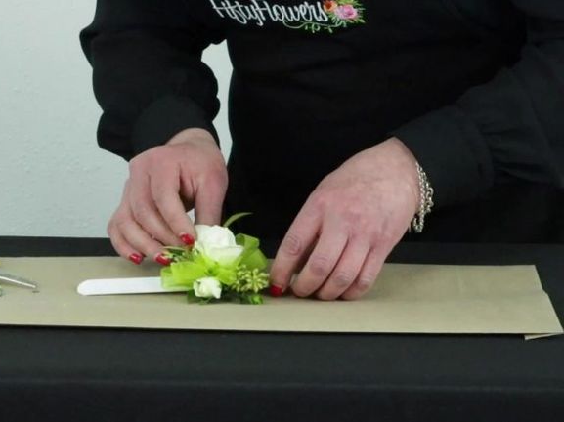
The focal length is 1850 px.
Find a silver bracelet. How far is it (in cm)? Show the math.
Location: (422, 200)
Edges: (418, 163), (419, 232)
Apparent size = √((419 - 418)² + (232 - 163)²) = 69 px
Actual size ≈ 5.9 cm
Distance = focal length · actual size / apparent size = 1850 · 5.9 / 69 = 158.2 cm
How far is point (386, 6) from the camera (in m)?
1.707
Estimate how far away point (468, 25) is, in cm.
170.7
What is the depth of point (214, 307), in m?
1.540
